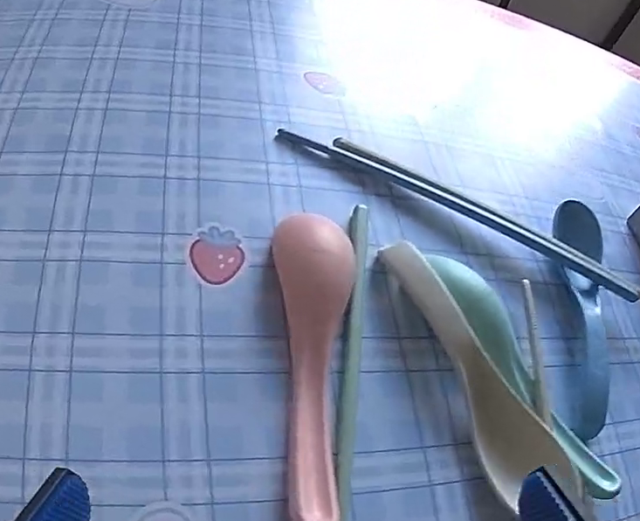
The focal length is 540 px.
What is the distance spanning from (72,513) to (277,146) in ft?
0.741

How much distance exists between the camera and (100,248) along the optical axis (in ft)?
0.718

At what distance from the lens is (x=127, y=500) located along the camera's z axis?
0.534 feet

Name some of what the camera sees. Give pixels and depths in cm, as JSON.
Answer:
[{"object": "pink spoon", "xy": [313, 360], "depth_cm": 20.7}]

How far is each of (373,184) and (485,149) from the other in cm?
10.7

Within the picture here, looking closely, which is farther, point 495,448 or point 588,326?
point 588,326

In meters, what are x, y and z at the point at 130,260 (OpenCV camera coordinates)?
(-0.080, -0.001, 0.220)

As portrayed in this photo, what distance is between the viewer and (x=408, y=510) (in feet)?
0.623

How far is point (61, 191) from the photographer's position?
0.756 ft

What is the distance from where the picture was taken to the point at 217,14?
357mm

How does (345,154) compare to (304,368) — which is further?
(345,154)

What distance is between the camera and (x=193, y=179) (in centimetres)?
25.6

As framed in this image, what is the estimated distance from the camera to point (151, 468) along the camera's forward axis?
0.172 metres

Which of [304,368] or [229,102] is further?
[229,102]

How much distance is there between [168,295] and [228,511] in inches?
3.57

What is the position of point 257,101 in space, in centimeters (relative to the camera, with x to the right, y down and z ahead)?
(-3.6, -9.4, 30.7)

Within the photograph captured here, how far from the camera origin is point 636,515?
0.216 meters

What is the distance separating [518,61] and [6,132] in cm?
43.0
